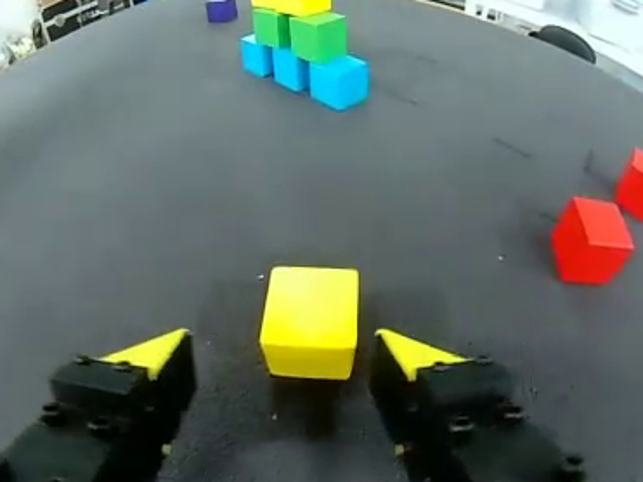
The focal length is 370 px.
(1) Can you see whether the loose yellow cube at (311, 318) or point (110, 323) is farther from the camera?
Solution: point (110, 323)
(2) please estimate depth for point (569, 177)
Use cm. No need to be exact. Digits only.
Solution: 20
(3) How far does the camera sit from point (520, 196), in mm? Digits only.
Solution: 185
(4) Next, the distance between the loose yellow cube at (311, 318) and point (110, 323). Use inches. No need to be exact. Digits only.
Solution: 4
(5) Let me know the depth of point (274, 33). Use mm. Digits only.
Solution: 241
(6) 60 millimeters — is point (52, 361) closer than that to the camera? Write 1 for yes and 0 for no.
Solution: 0
